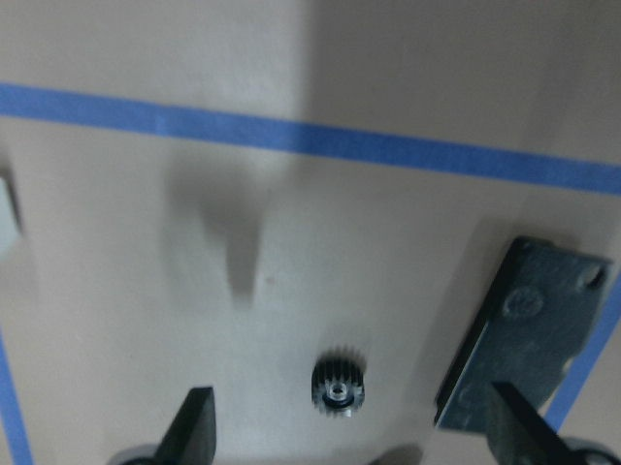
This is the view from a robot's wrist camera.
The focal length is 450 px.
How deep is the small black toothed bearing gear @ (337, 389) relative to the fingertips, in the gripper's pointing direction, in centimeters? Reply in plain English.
Along the gripper's pointing direction, the small black toothed bearing gear @ (337, 389) lies ahead of the fingertips by 2.3 cm.
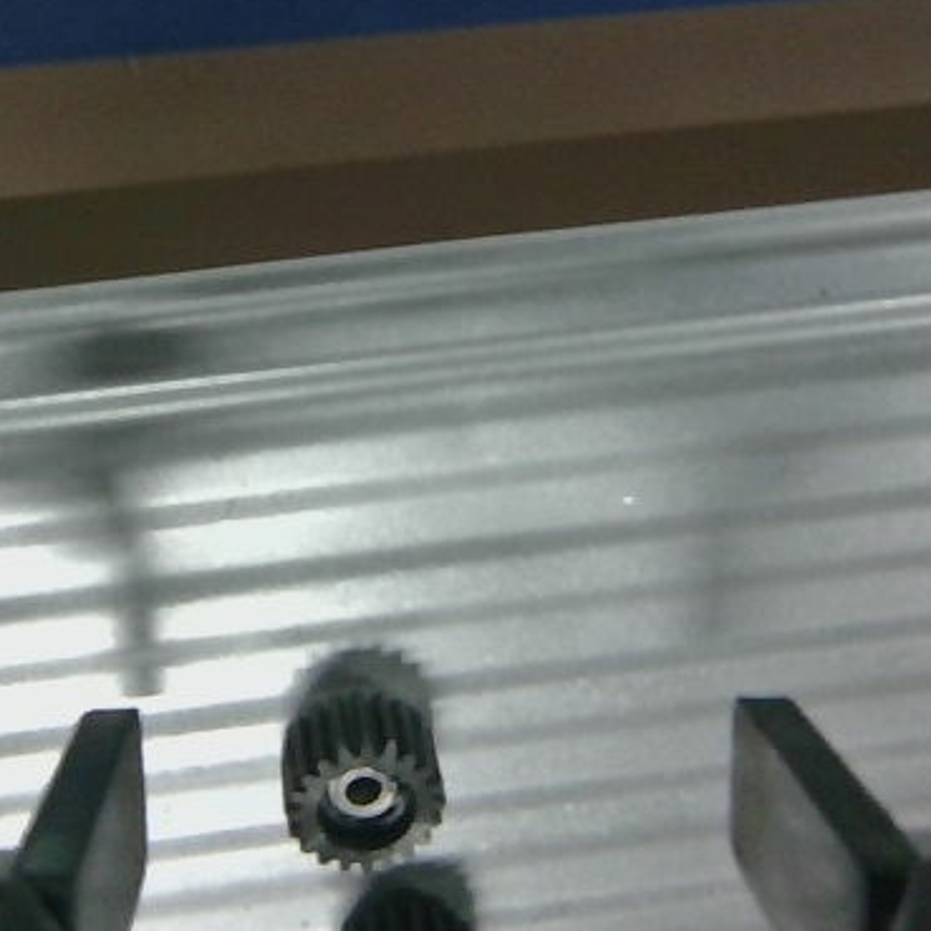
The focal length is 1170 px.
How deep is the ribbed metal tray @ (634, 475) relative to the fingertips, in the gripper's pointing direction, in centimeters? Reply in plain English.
Along the gripper's pointing direction, the ribbed metal tray @ (634, 475) lies ahead of the fingertips by 0.6 cm.
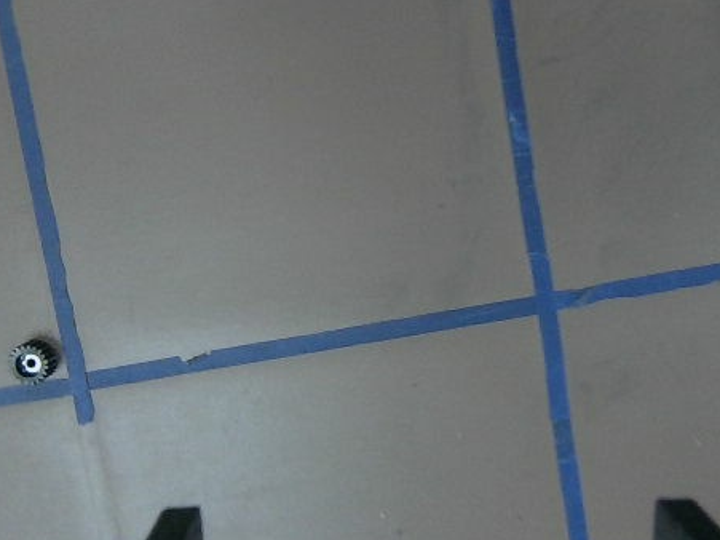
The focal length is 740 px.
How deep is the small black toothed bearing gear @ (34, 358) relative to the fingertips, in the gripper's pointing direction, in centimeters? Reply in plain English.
Along the gripper's pointing direction, the small black toothed bearing gear @ (34, 358) lies ahead of the fingertips by 22.0 cm.
